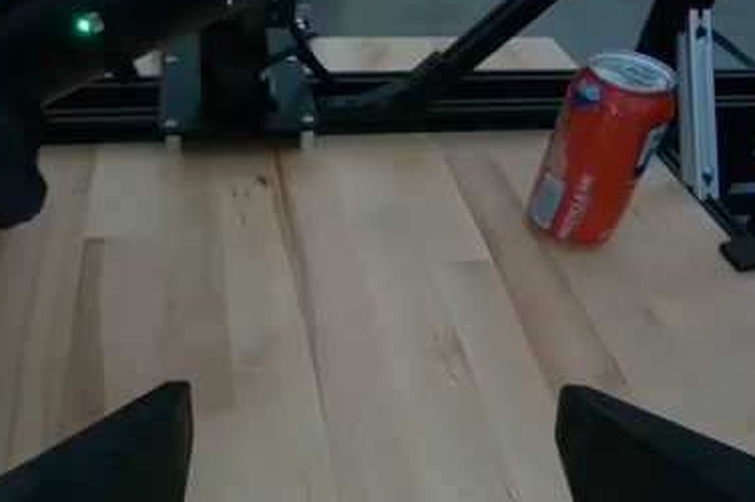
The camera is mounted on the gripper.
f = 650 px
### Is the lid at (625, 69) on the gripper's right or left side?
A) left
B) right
B

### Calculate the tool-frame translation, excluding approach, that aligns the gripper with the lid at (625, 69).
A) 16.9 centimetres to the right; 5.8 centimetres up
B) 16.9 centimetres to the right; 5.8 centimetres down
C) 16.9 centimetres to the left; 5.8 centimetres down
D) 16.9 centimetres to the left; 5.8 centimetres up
A

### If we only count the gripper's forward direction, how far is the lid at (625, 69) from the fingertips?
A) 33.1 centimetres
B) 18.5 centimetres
A

